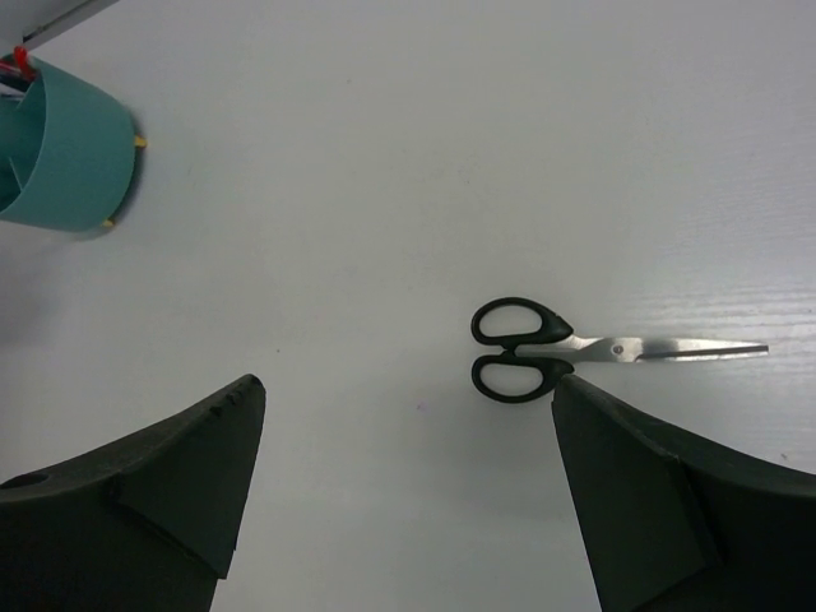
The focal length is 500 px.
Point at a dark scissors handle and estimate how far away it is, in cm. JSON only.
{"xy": [553, 330], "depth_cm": 29.4}
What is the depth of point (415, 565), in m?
0.33
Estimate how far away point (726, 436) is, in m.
0.26
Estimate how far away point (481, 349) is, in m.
0.32
